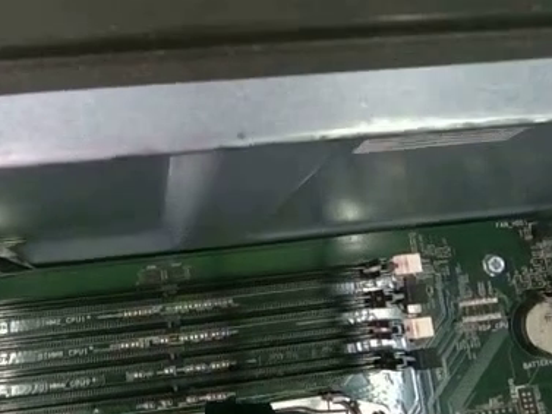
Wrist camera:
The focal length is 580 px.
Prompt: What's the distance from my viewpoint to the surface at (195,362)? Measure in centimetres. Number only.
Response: 19.3

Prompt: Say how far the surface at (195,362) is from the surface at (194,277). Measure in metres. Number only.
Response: 0.028

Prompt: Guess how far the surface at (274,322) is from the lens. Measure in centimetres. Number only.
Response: 20.1

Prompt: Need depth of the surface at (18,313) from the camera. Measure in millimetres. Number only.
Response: 183

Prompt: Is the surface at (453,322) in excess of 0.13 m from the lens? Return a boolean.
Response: true

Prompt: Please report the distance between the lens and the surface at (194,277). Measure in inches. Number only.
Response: 7.8

